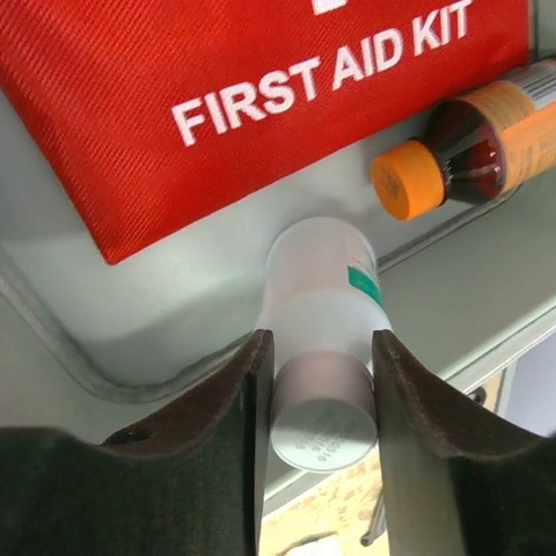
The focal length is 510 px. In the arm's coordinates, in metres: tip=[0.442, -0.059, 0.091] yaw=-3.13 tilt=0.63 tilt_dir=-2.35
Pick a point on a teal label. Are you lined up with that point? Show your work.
Teal label: at (358, 278)
Where the gripper would land if it went straight down: (323, 337)
Error right in the picture ~ 0.021 m
Error up in the picture ~ 0.008 m
Picture right, in the arm's axes = (cos(yaw), sin(yaw)) = (cos(-3.13), sin(-3.13)) = (-1.000, -0.012)
Picture up, in the arm's axes = (-sin(yaw), cos(yaw)) = (0.012, -1.000)
Move = error right * picture right + error up * picture up = 0.021 * (-1.000, -0.012) + 0.008 * (0.012, -1.000) = (-0.021, -0.008) m
Goal = tip + move = (0.442, -0.059) + (-0.021, -0.008) = (0.421, -0.067) m
Length of the move = sqrt((-0.021)**2 + (-0.008)**2) = 0.022 m
Lined up (within 0.02 m)? 0.022 >= 0.02, so no
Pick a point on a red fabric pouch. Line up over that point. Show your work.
Red fabric pouch: at (184, 97)
Where the gripper would land if it went straight down: (323, 337)
Error right in the picture ~ -0.022 m
Error up in the picture ~ 0.064 m
Picture right, in the arm's axes = (cos(yaw), sin(yaw)) = (cos(-3.13), sin(-3.13)) = (-1.000, -0.012)
Picture up, in the arm's axes = (-sin(yaw), cos(yaw)) = (0.012, -1.000)
Move = error right * picture right + error up * picture up = -0.022 * (-1.000, -0.012) + 0.064 * (0.012, -1.000) = (0.023, -0.064) m
Goal = tip + move = (0.442, -0.059) + (0.023, -0.064) = (0.465, -0.123) m
Length of the move = sqrt(0.023**2 + (-0.064)**2) = 0.068 m
Already lined up (within 0.02 m)? 0.068 >= 0.02, so no
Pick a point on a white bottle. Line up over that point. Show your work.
White bottle: at (324, 315)
Where the gripper would land if it went straight down: (323, 337)
Error right in the picture ~ 0.001 m
Error up in the picture ~ 0.007 m
Picture right, in the arm's axes = (cos(yaw), sin(yaw)) = (cos(-3.13), sin(-3.13)) = (-1.000, -0.012)
Picture up, in the arm's axes = (-sin(yaw), cos(yaw)) = (0.012, -1.000)
Move = error right * picture right + error up * picture up = 0.001 * (-1.000, -0.012) + 0.007 * (0.012, -1.000) = (-0.001, -0.007) m
Goal = tip + move = (0.442, -0.059) + (-0.001, -0.007) = (0.441, -0.066) m
Length of the move = sqrt((-0.001)**2 + (-0.007)**2) = 0.007 m
Already lined up (within 0.02 m)? 0.007 < 0.02, so yes
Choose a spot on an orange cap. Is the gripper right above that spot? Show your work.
Orange cap: at (407, 174)
Where the gripper would land if it went straight down: (323, 337)
Error right in the picture ~ 0.053 m
Error up in the picture ~ 0.034 m
Picture right, in the arm's axes = (cos(yaw), sin(yaw)) = (cos(-3.13), sin(-3.13)) = (-1.000, -0.012)
Picture up, in the arm's axes = (-sin(yaw), cos(yaw)) = (0.012, -1.000)
Move = error right * picture right + error up * picture up = 0.053 * (-1.000, -0.012) + 0.034 * (0.012, -1.000) = (-0.053, -0.035) m
Goal = tip + move = (0.442, -0.059) + (-0.053, -0.035) = (0.389, -0.094) m
Length of the move = sqrt((-0.053)**2 + (-0.035)**2) = 0.064 m
Lined up (within 0.02 m)? 0.064 >= 0.02, so no
